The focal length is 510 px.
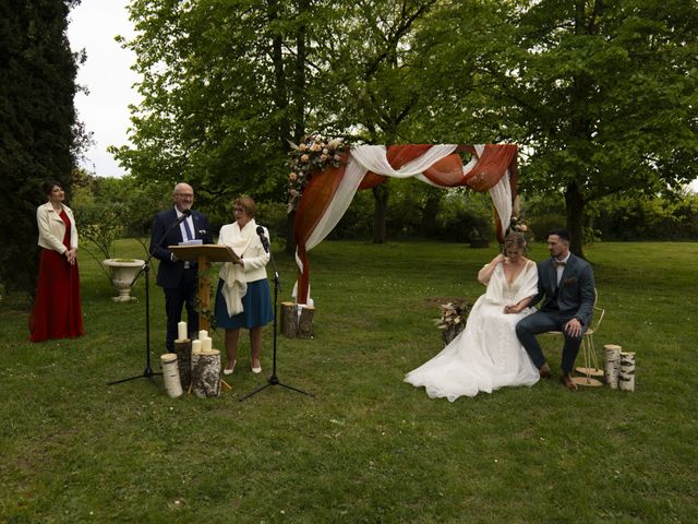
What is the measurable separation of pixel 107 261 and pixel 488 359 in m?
7.48

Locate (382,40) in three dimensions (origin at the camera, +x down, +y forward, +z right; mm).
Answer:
(-8129, 18703, 1224)

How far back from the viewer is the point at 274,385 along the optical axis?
17.2 feet

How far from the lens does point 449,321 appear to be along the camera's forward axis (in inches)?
265

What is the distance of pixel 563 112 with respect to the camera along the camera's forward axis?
1349 cm

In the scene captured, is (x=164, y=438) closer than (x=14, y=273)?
Yes

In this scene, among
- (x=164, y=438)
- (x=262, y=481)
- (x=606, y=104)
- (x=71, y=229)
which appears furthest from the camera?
(x=606, y=104)

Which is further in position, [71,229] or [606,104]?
[606,104]

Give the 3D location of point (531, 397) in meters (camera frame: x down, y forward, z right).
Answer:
(1.33, 4.98, 1.79)

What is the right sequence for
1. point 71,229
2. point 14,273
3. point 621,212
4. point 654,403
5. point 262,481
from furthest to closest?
point 621,212, point 14,273, point 71,229, point 654,403, point 262,481

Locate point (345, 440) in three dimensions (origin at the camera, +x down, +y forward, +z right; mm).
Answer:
(1413, 4027, -30)

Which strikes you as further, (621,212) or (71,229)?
(621,212)

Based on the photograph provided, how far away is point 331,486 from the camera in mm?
3359

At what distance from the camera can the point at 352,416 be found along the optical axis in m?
4.51

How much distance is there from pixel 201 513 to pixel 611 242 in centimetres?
3000

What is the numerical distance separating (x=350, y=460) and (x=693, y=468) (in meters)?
2.48

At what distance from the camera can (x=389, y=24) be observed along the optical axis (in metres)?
19.2

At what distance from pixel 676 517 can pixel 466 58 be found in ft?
41.6

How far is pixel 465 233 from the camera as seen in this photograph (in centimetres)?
2753

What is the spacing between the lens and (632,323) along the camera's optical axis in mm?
8297

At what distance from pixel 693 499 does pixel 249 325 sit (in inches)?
152

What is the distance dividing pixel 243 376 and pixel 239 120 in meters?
10.5

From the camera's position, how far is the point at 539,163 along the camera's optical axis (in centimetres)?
1194
